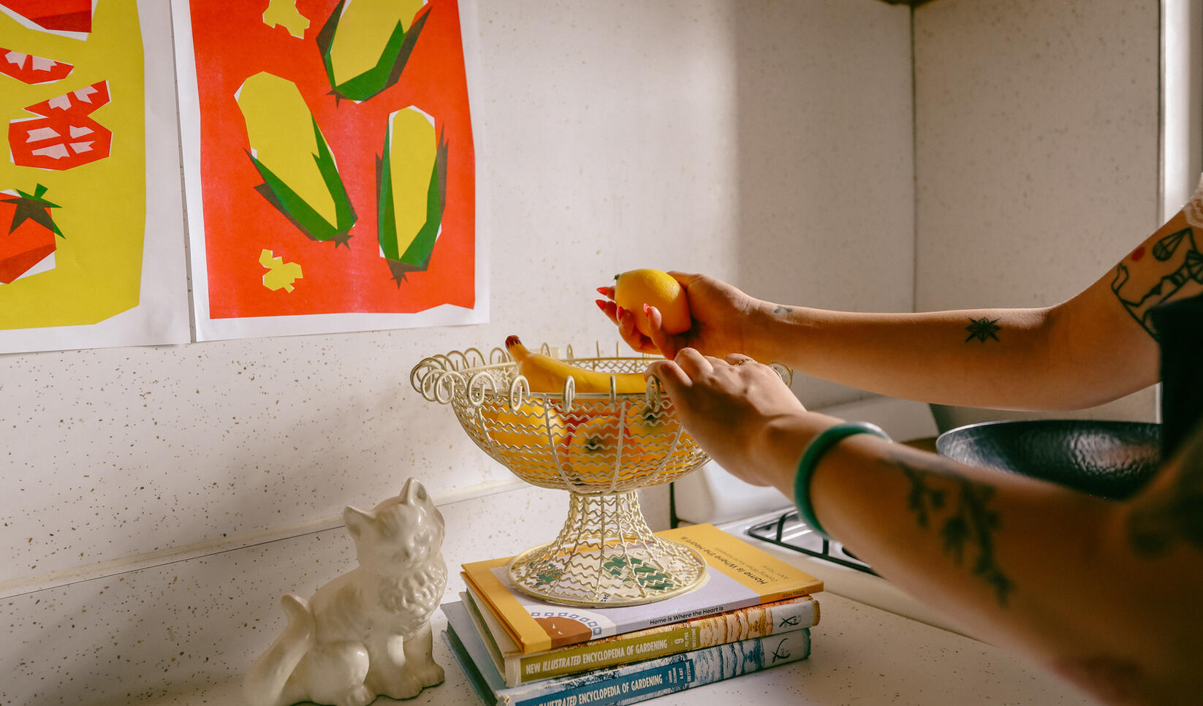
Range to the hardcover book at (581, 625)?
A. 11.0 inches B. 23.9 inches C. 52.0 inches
B
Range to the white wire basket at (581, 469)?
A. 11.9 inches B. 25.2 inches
B
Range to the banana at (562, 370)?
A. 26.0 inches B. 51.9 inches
A
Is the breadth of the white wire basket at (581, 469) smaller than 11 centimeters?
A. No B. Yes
A
